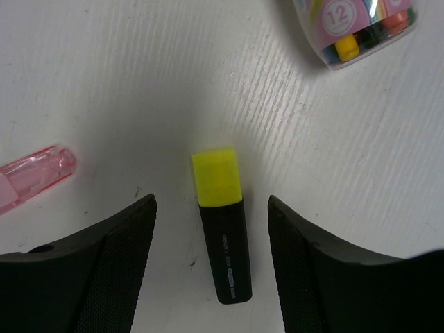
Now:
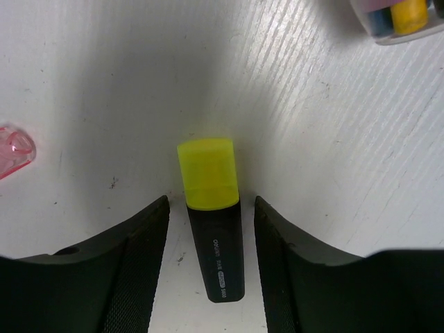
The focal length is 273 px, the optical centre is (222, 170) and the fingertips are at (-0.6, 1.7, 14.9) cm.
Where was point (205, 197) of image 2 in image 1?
[214, 195]
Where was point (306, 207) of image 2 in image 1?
[299, 207]
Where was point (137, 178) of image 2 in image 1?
[157, 187]
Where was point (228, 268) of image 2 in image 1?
[236, 265]
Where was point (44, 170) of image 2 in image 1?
[81, 182]
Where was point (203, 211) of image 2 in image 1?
[213, 207]
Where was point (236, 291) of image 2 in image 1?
[244, 291]
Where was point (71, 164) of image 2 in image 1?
[104, 176]
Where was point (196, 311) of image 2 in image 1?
[207, 319]
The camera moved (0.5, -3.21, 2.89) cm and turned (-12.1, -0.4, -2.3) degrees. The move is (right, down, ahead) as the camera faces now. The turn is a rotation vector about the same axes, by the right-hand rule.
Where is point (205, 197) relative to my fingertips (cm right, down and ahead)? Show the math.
Match in image 1: (214, 195)
Lens distortion: small
Without the rotation = (214, 195) rotated by (12.1, 0.4, 2.3) degrees = (216, 137)
Parallax in y = 137 - 197 = -60 px
Pixels from centre = 137 - 170 = -33 px
Depth = (focal length · move down - pixels from centre · move ahead) / parallax = (273 · (-3.21) - (-33) · 2.89) / (-60) = (-876.33 - (-95.37)) / (-60) = -780.96 / (-60) = 13.0 cm
Right of the camera = (x - centre x) · depth / focal length = (205 - 222) · 13.0 / 273 = -0.8 cm
Down from the camera = (y - centre y) · depth / focal length = (197 - 170) · 13.0 / 273 = 1.3 cm
From the fingertips = (right, down, depth) - fingertips = (-0.8, 1.3, 13.0) - (-0.6, 1.7, 14.9) = (-0.2, -0.4, -1.9) cm
Between the fingers? maybe
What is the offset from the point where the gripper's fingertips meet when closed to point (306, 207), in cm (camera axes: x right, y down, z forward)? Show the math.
Match in image 1: (299, 207)
Lens distortion: small
Without the rotation = (299, 207) rotated by (12.1, 0.4, 2.3) degrees = (300, 152)
Parallax in y = 152 - 207 = -55 px
Pixels from centre = 152 - 170 = -18 px
Depth = (focal length · move down - pixels from centre · move ahead) / parallax = (273 · (-3.21) - (-18) · 2.89) / (-55) = (-876.33 - (-52.02)) / (-55) = -824.31 / (-55) = 15.0 cm
Right of the camera = (x - centre x) · depth / focal length = (306 - 222) · 15.0 / 273 = 4.6 cm
Down from the camera = (y - centre y) · depth / focal length = (207 - 170) · 15.0 / 273 = 2.0 cm
From the fingertips = (right, down, depth) - fingertips = (4.6, 2.0, 15.0) - (-0.6, 1.7, 14.9) = (5.2, 0.3, 0.1) cm
Between the fingers? no
